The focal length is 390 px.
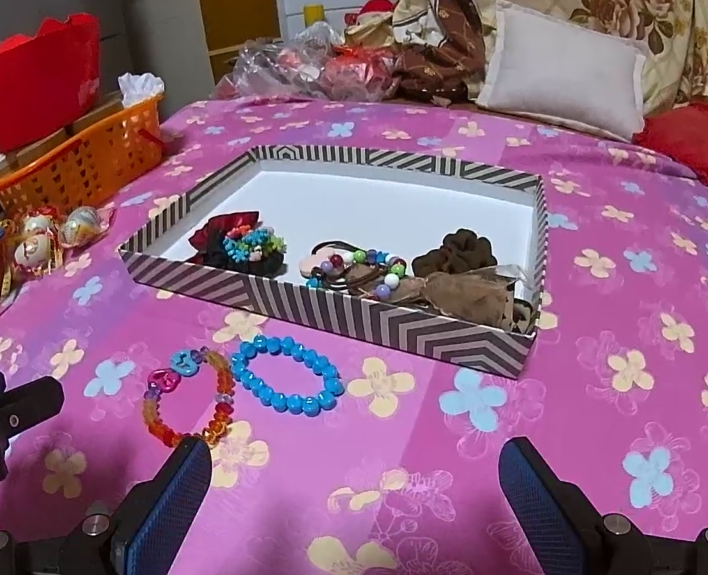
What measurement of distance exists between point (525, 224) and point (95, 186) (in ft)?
1.846

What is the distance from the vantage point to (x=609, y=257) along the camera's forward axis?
305 mm

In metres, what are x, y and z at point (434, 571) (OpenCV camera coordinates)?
(0.036, 0.122, 0.136)

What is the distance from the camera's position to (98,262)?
14.17 inches

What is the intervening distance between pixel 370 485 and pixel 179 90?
5.638 ft

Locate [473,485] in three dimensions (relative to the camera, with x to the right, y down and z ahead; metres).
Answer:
(0.058, 0.094, 0.167)

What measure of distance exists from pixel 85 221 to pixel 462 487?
1.497 ft

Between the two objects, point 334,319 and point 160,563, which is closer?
point 160,563

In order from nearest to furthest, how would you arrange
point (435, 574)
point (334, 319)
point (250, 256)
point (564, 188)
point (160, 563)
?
point (160, 563) < point (435, 574) < point (334, 319) < point (250, 256) < point (564, 188)

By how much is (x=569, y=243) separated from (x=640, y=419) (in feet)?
0.610

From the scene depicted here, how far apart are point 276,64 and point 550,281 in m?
0.907

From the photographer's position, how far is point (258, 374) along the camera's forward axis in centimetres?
23.1

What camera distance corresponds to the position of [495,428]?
0.625 feet

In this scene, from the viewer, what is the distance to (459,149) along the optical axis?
458mm

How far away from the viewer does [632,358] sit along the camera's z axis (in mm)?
216

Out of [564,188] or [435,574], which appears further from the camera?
[564,188]

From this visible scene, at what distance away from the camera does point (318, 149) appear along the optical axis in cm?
42.5

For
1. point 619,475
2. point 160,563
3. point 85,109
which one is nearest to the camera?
point 160,563

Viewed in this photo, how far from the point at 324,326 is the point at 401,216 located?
15.3cm

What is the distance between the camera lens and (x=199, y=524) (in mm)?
158

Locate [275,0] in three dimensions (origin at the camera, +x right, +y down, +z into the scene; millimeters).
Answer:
(-257, -986, 1059)

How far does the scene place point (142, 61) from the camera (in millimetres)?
1346
